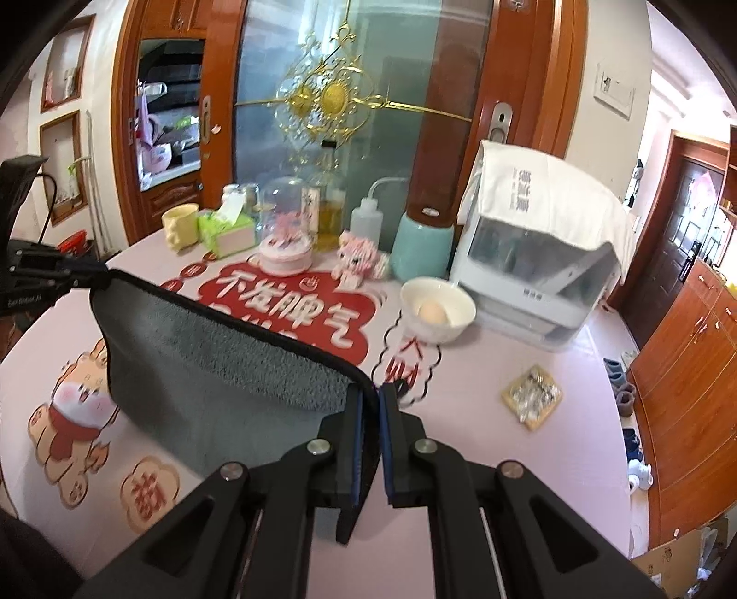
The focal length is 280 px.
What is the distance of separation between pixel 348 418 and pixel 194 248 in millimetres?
643

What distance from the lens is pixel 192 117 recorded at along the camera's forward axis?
1.185 metres

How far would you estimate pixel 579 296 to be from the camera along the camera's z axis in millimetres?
355

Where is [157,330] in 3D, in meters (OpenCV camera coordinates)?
(-0.145, 0.009, 0.153)

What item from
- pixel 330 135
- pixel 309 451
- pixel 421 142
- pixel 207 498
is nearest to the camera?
pixel 207 498

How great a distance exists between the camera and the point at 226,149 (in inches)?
24.47

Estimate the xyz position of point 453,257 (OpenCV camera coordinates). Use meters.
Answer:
(0.163, -0.115, 0.519)

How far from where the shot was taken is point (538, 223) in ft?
0.996

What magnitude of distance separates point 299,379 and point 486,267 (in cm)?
35.3

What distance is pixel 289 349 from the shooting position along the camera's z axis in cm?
12.5

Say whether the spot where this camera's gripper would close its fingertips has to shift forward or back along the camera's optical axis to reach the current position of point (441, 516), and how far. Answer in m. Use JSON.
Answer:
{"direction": "back", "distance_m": 0.080}

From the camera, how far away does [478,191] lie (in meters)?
0.322

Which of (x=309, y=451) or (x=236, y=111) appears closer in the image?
(x=309, y=451)

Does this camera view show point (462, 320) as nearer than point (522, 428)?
No

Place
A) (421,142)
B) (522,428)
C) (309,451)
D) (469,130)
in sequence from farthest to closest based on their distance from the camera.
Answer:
(421,142)
(469,130)
(522,428)
(309,451)

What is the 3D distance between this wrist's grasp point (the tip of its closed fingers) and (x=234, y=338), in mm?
76

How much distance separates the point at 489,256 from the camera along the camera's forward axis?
385 mm

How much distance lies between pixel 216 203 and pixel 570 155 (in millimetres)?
947

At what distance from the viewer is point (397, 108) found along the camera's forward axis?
1.529 feet

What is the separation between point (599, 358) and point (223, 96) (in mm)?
1130

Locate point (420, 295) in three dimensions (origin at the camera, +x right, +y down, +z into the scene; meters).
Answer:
(0.078, -0.033, 0.428)

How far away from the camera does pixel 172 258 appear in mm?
516

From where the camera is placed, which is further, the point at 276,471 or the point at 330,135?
the point at 330,135

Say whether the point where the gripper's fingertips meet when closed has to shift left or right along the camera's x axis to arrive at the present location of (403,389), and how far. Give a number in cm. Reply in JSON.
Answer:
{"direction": "right", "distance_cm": 4.3}

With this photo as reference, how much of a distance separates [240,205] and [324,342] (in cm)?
35.6

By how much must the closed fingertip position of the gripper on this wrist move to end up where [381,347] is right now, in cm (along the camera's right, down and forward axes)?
(1.6, 0.8, 27.4)

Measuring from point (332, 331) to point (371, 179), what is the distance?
36.4cm
